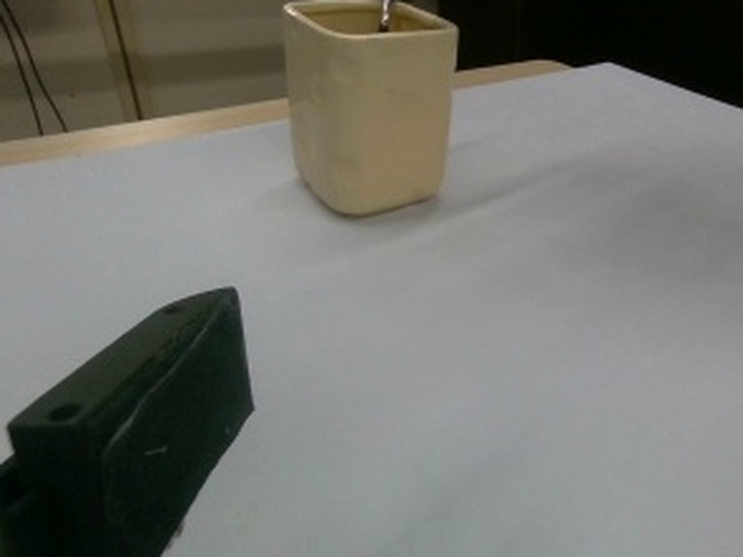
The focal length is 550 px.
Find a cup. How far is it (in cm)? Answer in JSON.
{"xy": [370, 76], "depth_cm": 28.1}
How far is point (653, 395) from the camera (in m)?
0.241
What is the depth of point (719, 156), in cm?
47.9
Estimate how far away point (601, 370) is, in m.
0.252
